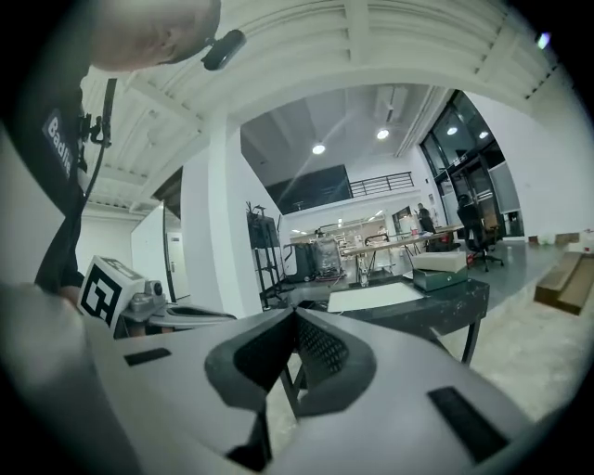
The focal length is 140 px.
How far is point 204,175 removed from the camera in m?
1.501

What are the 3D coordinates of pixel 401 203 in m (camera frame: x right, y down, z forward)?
(4.527, -1.495, 5.212)

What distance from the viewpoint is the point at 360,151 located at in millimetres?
5486

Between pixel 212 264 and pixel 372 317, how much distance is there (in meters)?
1.626

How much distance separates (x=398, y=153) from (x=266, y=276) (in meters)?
7.315

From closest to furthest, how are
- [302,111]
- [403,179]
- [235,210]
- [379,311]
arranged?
[379,311]
[235,210]
[302,111]
[403,179]

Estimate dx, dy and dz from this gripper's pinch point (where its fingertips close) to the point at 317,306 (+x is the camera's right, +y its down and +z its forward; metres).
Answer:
(0.105, 0.284, 0.533)

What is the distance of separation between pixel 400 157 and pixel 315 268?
6503mm

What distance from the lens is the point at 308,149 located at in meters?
5.309

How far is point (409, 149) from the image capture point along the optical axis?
4534mm

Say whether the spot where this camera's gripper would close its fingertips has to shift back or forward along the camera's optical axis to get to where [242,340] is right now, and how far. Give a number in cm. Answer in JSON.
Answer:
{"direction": "back", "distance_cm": 4.9}

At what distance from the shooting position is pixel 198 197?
4.950ft

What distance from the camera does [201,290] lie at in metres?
1.492

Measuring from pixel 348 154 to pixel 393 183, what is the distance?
2.435 meters

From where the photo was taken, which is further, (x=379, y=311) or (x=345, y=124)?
(x=345, y=124)

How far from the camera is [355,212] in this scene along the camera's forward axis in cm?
573.5

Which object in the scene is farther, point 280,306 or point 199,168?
point 199,168

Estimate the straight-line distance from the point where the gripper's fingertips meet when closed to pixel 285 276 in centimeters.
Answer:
368.4

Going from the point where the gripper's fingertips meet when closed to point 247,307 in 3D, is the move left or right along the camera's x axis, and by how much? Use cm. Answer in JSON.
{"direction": "left", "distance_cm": 39.6}

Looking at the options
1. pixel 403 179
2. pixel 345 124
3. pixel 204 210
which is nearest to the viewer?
pixel 204 210

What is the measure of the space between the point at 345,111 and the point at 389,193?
3.702 metres

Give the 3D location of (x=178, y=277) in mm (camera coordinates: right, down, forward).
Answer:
(-3557, 1199, 3350)

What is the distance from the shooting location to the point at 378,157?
545.7 centimetres

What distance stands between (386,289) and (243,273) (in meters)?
1.006

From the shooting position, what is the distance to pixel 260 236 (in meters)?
2.513

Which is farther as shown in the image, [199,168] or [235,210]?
[199,168]

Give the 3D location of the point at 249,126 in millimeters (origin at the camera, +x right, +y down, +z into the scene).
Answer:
(-1641, -3761, 3854)
